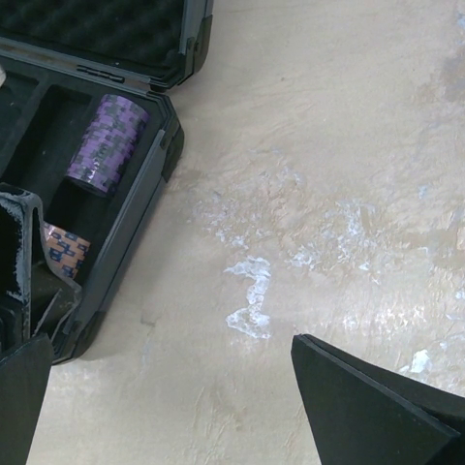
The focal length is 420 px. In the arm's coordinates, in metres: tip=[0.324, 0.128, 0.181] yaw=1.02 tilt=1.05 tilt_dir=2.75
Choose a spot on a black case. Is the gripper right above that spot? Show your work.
Black case: pixel (80, 48)
Spot straight below the gripper: (235, 353)
Error right in the picture ≈ -0.104 m
Error up in the picture ≈ 0.235 m
Picture right, in the arm's axes = (cos(yaw), sin(yaw)) = (cos(1.02), sin(1.02)) = (0.523, 0.852)
Picture up, in the arm's axes = (-sin(yaw), cos(yaw)) = (-0.852, 0.523)
Move = error right × picture right + error up × picture up = -0.104 × (0.523, 0.852) + 0.235 × (-0.852, 0.523) = (-0.255, 0.034) m
Target = tip + move = (0.324, 0.128) + (-0.255, 0.034) = (0.069, 0.162) m
Length of the move = √((-0.255)² + 0.034²) = 0.257 m
Lined up (within 0.02 m)? 0.257 ≥ 0.02, so no
